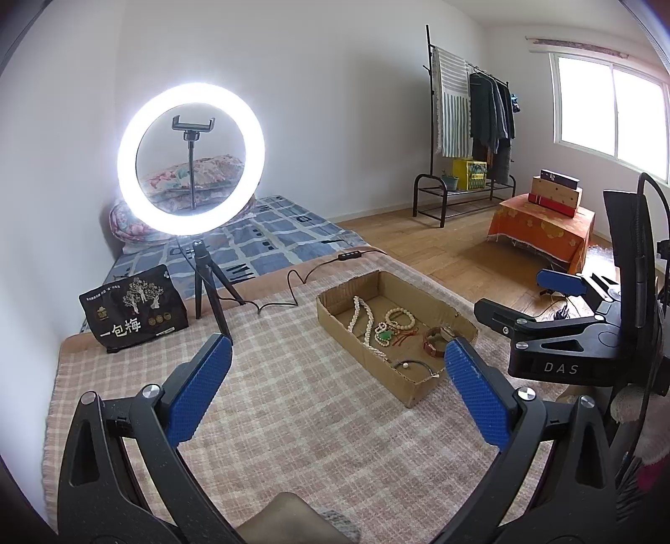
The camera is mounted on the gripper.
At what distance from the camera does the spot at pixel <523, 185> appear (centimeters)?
247 cm
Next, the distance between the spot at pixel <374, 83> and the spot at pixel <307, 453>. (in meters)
2.22 m
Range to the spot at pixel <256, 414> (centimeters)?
32 cm
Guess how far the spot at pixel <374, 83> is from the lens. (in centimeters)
167 cm
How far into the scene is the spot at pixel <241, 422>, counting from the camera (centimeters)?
30 cm
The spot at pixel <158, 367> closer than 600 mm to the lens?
Yes
